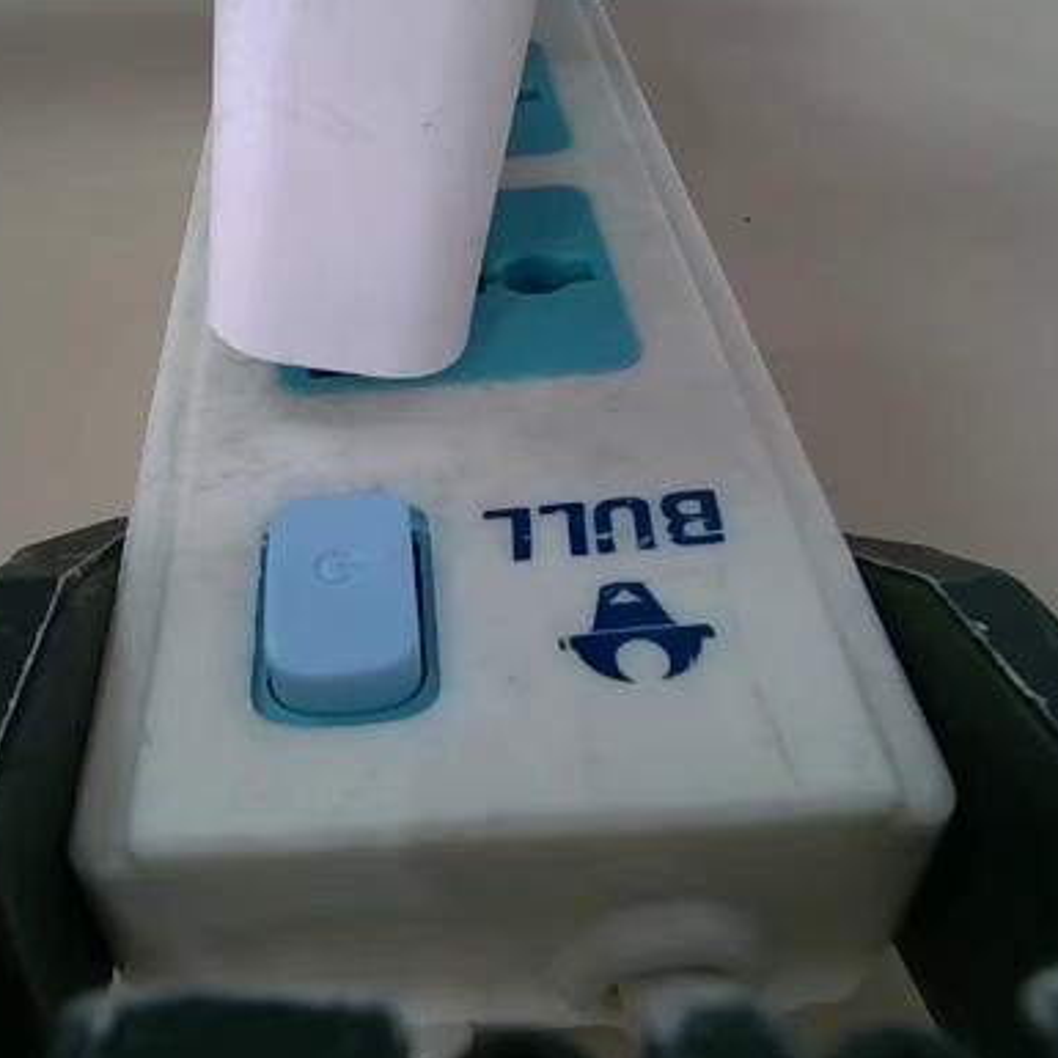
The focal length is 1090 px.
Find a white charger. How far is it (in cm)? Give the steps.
Pixel: (361, 97)
Opposite edges: (211, 74), (519, 88)
Size in the image = √((519 − 211)² + (88 − 74)²) = 308 px
Actual size ≈ 2.4 cm
Depth = focal length × actual size / size in the image = 1090 × 2.4 / 308 = 8.5 cm
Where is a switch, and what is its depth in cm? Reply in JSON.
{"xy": [336, 603], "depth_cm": 7.5}
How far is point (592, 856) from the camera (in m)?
0.067
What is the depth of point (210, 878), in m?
0.067
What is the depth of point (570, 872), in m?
0.068
